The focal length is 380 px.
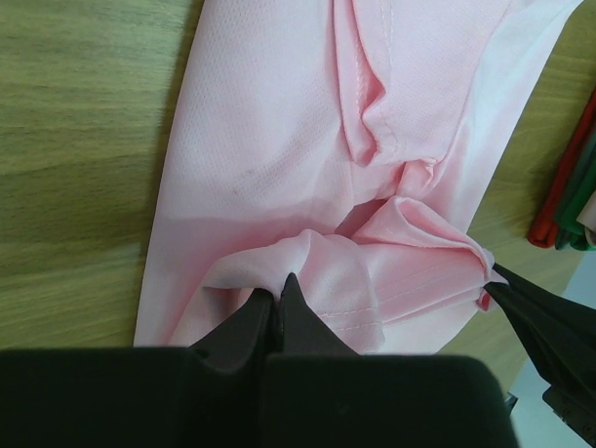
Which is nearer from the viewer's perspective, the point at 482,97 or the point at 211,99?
the point at 211,99

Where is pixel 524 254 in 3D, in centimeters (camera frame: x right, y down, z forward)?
(24.7, 3.3, 41.5)

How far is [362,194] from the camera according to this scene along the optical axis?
20.1 cm

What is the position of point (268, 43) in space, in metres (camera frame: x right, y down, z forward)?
(-0.011, -0.066, 0.140)

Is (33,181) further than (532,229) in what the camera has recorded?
No

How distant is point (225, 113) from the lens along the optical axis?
143 millimetres

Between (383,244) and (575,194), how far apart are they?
24.7cm

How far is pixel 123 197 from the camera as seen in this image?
139mm

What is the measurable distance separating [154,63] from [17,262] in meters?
0.082

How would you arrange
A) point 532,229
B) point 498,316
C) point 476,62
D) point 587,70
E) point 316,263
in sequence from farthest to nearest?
point 498,316, point 532,229, point 587,70, point 476,62, point 316,263

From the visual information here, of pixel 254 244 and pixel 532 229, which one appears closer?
pixel 254 244

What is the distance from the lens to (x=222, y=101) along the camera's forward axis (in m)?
0.141

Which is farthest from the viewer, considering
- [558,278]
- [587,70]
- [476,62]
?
[558,278]

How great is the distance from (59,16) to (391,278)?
6.50 inches

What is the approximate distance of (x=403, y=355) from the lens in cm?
3.3

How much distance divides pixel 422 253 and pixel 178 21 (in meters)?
0.154

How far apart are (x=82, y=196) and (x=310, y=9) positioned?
0.107 meters

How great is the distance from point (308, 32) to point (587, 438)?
0.231 m

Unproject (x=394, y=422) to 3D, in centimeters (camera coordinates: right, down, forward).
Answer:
(0.7, 1.5, 2.9)

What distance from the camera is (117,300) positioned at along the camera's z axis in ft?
0.511

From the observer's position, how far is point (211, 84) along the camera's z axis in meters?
0.136

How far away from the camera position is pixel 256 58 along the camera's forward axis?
0.459ft

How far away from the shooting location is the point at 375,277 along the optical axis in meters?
0.187
